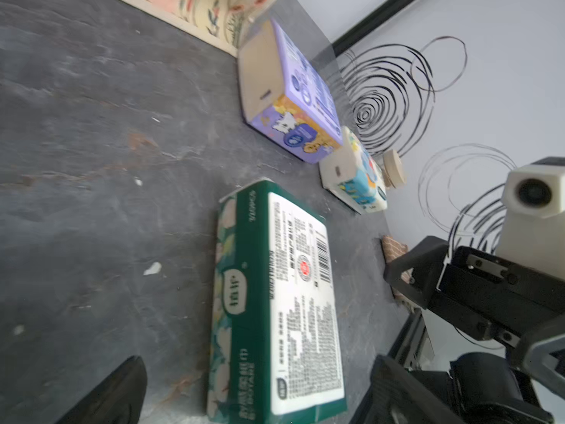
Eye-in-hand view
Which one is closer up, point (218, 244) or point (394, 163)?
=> Point (218, 244) is the nearer one.
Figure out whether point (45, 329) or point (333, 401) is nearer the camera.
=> Point (45, 329), I think.
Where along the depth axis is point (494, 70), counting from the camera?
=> I'd say 63 centimetres.
